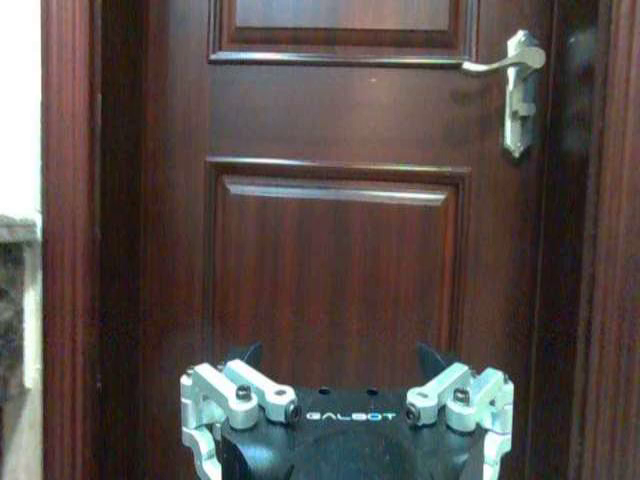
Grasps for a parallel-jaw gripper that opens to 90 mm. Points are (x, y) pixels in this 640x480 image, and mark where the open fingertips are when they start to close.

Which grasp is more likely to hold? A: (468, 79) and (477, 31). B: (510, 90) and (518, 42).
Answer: B

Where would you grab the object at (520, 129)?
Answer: [[453, 53], [489, 99]]

